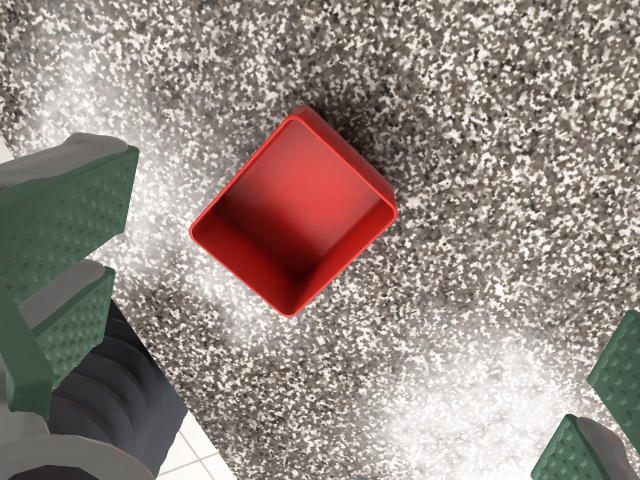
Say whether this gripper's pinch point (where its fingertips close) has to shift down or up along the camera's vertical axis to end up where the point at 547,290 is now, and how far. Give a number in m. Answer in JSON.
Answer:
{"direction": "down", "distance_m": 0.030}

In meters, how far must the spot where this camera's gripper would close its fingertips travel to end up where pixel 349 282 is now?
0.424

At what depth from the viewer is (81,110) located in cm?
51.0

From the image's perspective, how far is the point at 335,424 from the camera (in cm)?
61.1

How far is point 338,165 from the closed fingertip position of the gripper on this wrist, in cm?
38.9

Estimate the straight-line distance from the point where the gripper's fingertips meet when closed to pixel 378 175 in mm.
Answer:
371

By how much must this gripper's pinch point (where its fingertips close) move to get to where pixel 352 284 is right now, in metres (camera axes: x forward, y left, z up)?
(0.423, -0.026, -0.025)

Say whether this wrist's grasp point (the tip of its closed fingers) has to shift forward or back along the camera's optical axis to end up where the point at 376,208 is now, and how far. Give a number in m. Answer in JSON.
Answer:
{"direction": "forward", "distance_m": 0.381}

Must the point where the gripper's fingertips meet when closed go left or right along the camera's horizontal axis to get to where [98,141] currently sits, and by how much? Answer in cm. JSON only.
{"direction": "left", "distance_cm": 5.1}

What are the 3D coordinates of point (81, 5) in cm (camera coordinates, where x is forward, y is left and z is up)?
(47.7, 21.0, 20.7)

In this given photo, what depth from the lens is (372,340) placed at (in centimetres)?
57.1

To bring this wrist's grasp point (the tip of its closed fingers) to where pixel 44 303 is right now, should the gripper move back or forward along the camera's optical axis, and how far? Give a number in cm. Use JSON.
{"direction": "back", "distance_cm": 2.2}

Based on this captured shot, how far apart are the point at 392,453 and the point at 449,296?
206 mm

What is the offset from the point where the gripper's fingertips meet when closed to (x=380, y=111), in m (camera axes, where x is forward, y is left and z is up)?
(0.362, -0.047, 0.136)

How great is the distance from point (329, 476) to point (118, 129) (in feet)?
1.479

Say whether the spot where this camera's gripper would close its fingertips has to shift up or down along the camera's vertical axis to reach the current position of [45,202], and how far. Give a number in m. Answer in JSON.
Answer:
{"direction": "up", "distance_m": 0.026}

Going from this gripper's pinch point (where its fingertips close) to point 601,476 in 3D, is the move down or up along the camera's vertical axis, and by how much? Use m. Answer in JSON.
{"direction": "down", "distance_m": 0.029}

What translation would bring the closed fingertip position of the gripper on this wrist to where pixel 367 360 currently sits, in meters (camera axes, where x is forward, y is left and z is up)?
(0.452, -0.043, -0.109)

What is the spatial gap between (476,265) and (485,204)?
2.46 inches

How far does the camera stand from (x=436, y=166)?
503 mm
